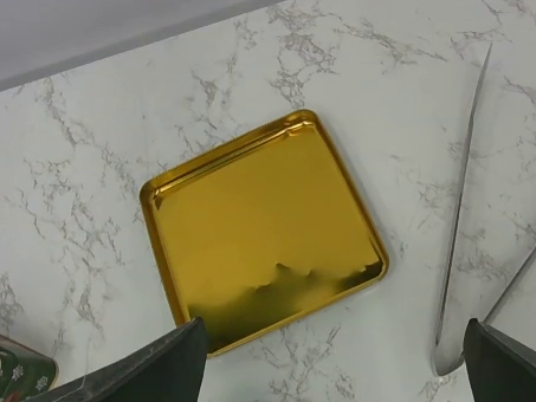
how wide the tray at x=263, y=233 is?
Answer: 177mm
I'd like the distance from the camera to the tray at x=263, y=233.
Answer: About 393mm from the camera.
